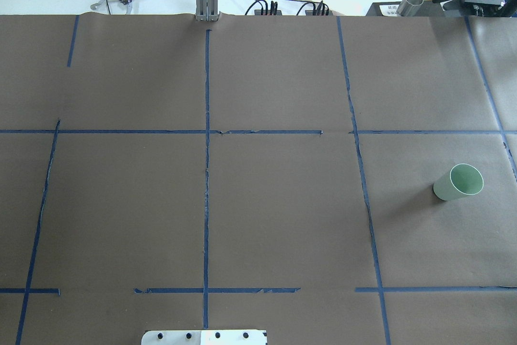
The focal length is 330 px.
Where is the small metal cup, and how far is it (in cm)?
(407, 7), 107.3 cm
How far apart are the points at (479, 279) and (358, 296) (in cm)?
29.0
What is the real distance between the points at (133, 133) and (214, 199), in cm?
28.7
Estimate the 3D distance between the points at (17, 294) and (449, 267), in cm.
99.7
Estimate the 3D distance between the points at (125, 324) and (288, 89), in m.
0.731
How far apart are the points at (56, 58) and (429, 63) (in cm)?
109.8
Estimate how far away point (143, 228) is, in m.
0.810
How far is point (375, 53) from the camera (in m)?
0.991
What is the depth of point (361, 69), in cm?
97.8
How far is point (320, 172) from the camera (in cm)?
85.9
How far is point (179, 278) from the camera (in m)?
0.765
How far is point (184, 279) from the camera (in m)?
0.764
